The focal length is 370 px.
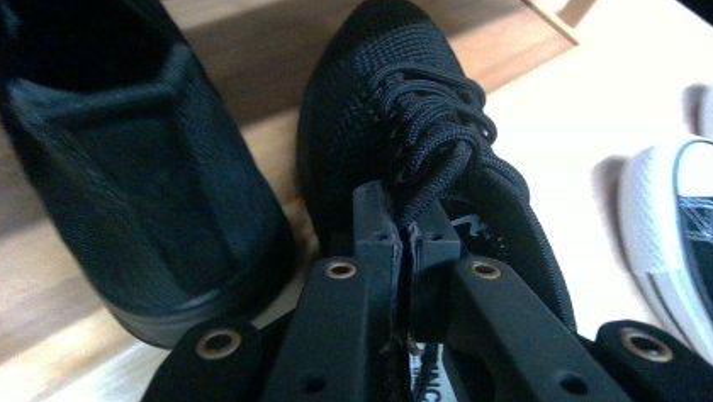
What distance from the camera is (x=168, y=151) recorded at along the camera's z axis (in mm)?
91

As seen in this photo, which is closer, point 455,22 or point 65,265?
point 65,265

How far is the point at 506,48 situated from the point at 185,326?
298 mm

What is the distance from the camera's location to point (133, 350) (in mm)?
167

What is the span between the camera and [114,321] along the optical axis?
0.16m

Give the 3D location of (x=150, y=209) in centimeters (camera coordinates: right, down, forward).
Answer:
(-5.5, 0.2, 9.8)

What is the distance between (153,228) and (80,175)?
0.90 inches

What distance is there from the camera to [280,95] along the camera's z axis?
0.24m

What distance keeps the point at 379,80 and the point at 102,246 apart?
0.355 feet

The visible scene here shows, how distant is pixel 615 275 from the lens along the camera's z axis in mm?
223

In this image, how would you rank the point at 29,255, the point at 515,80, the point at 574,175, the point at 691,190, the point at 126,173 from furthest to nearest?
the point at 515,80 → the point at 574,175 → the point at 691,190 → the point at 29,255 → the point at 126,173

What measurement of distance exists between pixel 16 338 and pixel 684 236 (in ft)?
1.08

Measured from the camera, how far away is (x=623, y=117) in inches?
11.30

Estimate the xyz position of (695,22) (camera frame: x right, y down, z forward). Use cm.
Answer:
(33.8, -17.8, 36.6)

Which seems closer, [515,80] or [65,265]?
[65,265]

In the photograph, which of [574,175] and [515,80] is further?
[515,80]

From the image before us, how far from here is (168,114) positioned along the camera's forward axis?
0.279 ft

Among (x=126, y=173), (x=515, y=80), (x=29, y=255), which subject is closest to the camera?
(x=126, y=173)

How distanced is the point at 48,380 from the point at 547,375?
0.624 ft

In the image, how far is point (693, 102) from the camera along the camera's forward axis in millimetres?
309

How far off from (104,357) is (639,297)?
286mm

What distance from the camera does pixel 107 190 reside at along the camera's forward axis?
91mm

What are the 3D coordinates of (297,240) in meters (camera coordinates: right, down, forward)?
(-0.031, 0.021, 0.198)
